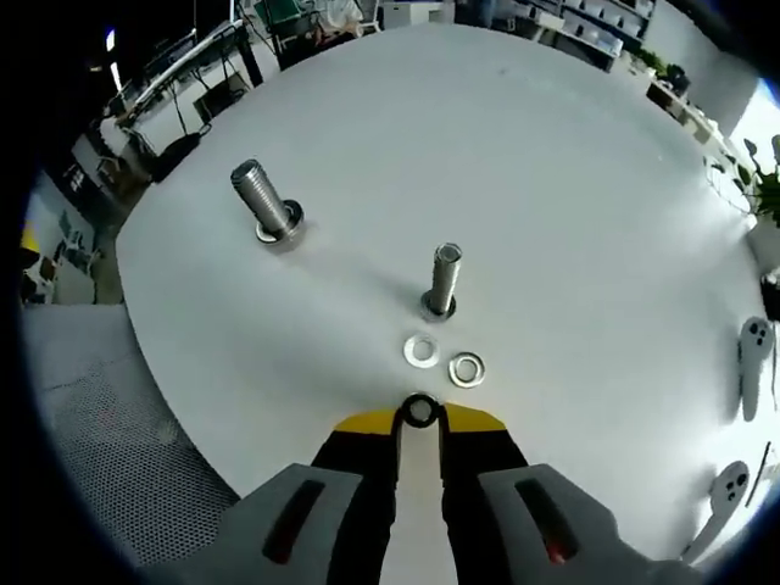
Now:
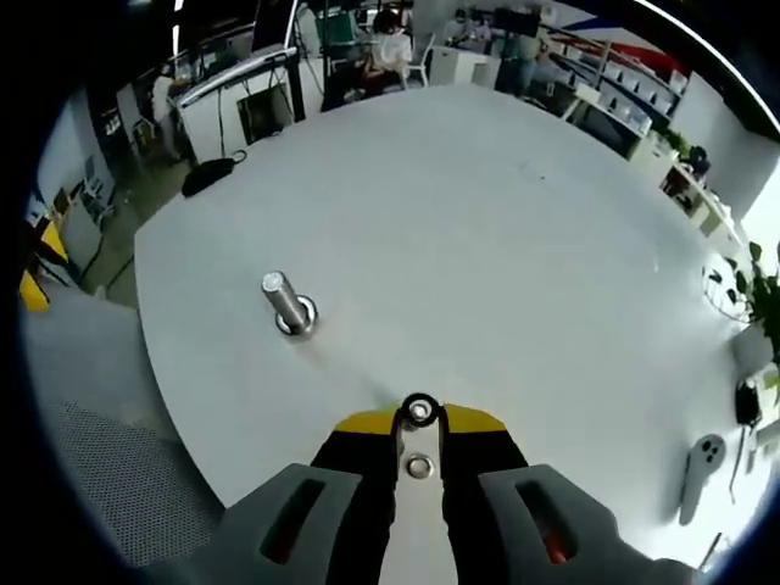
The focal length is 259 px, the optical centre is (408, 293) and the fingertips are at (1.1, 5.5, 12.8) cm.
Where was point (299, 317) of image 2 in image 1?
[280, 219]
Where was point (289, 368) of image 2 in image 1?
[276, 279]
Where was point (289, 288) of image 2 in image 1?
[268, 184]
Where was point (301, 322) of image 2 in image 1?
[284, 225]
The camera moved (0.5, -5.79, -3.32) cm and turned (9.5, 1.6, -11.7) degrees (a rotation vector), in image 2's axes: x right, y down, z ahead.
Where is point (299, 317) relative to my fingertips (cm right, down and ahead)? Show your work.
Same point in image 1: (280, 219)
Lens distortion: too large to triangulate
Estimated depth ≈ 18.3 cm
Right of the camera ≈ -8.3 cm
Down from the camera ≈ 1.8 cm
From the fingertips = (right, down, depth) − fingertips = (-8.3, 1.8, 18.3) − (1.1, 5.5, 12.8) = (-9.4, -3.7, 5.5) cm
Between the fingers? no
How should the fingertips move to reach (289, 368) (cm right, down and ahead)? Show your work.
Same point in image 1: (276, 279)
Lens distortion: too large to triangulate
Estimated depth ≈ 18.6 cm
Right of the camera ≈ -9.6 cm
Down from the camera ≈ 6.0 cm
From the fingertips = (right, down, depth) − fingertips = (-9.6, 6.0, 18.6) − (1.1, 5.5, 12.8) = (-10.7, 0.5, 5.8) cm
Between the fingers? no
